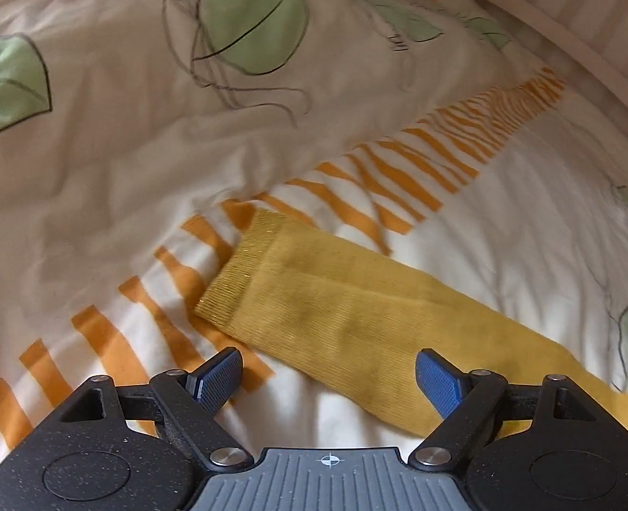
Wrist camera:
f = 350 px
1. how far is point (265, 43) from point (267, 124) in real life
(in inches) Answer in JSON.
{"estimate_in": 3.4}
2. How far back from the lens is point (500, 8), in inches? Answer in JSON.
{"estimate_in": 28.7}
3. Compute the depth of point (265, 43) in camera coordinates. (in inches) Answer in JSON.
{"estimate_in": 10.5}
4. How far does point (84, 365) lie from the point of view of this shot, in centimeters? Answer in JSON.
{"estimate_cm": 12.5}
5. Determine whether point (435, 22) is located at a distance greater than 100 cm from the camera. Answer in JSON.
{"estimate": false}
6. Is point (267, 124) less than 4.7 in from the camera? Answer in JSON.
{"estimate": false}
